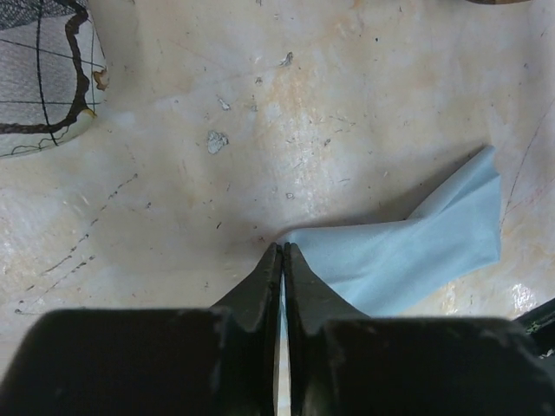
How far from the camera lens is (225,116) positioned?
132mm

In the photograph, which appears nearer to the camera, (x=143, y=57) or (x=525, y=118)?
(x=143, y=57)

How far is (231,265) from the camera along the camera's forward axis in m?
0.148

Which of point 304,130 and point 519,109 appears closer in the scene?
point 304,130

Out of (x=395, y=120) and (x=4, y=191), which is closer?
(x=4, y=191)

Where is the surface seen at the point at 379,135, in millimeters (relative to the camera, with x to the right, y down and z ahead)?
(45, -34, 156)

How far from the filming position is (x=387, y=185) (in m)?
0.163

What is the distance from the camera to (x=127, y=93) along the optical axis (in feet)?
0.392

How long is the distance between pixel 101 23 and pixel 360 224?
5.15 inches

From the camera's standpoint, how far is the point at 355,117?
0.150 m

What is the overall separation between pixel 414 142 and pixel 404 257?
2.30 inches

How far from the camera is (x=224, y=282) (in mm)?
149

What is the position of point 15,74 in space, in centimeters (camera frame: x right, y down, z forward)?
(-6.5, -3.3, 8.2)

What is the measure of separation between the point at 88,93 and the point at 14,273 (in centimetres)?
7.6

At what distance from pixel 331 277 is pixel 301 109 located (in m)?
0.080

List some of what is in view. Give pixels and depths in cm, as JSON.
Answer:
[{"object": "table", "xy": [346, 105], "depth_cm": 14.7}, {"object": "light blue cloth", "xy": [417, 251], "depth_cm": 17.6}]

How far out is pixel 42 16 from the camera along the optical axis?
0.269 feet

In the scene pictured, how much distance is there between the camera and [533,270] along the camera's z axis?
0.704 ft
